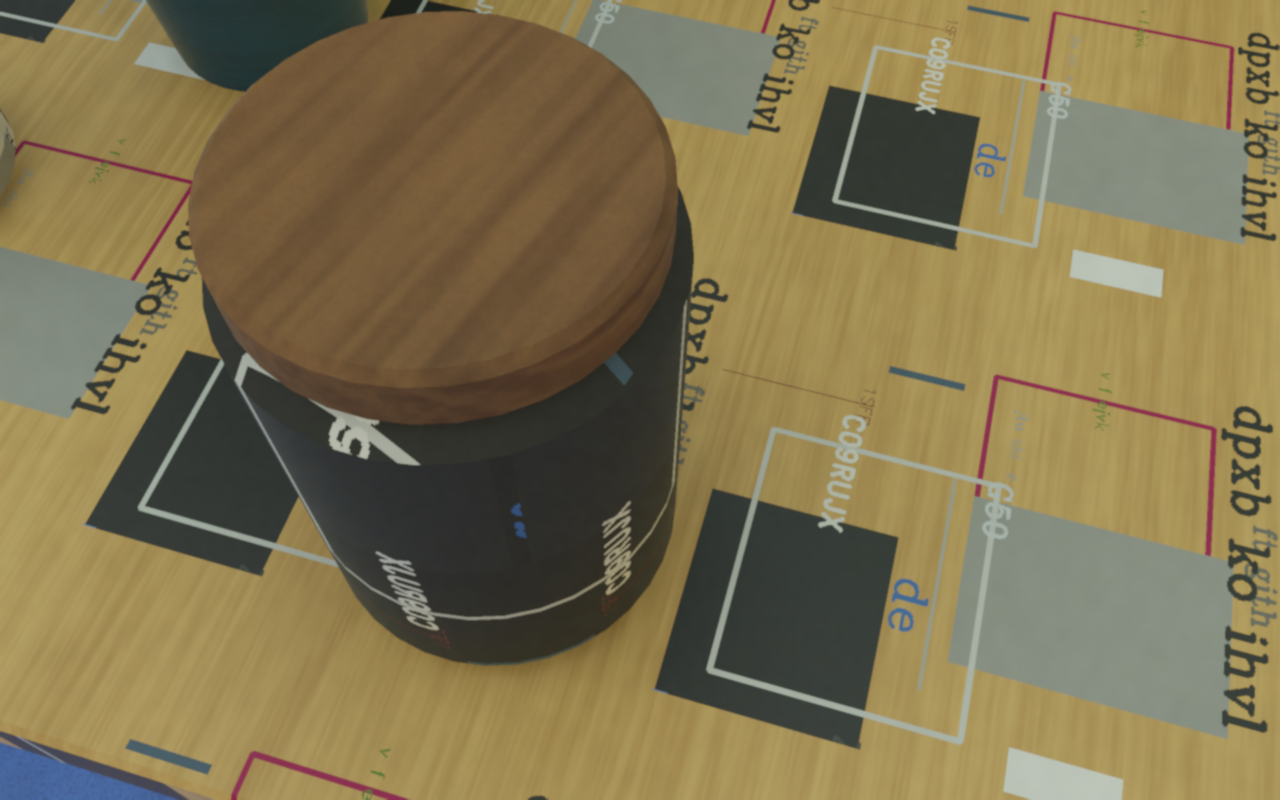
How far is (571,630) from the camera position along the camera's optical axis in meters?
0.27

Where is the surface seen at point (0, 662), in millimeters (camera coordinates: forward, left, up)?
(280, 153, -63)

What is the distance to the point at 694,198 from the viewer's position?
0.35 m

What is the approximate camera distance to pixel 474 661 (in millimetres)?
272

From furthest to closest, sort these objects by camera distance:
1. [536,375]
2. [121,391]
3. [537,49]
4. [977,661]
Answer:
[121,391] > [977,661] > [537,49] > [536,375]

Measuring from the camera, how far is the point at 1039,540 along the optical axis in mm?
298

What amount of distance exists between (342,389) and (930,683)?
0.554 ft

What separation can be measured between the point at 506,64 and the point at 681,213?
4.0cm

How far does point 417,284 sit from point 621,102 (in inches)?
1.94

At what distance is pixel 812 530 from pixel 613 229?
138 mm

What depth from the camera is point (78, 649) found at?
0.28 metres

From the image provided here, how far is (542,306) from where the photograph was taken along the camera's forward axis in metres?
0.18

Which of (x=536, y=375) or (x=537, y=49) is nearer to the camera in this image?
(x=536, y=375)

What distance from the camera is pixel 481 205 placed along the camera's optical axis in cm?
18.7

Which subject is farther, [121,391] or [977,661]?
[121,391]

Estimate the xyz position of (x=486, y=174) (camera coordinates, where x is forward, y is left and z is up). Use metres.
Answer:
(0.190, 0.025, 0.037)

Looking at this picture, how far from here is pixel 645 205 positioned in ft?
0.61

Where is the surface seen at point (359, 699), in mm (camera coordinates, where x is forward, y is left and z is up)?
(276, 66, -71)

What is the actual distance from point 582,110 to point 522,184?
0.02 meters

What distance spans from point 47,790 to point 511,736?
2.420 ft

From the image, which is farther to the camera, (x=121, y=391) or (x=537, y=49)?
(x=121, y=391)

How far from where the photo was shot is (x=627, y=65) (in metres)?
0.38

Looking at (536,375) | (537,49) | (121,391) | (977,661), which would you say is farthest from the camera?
(121,391)
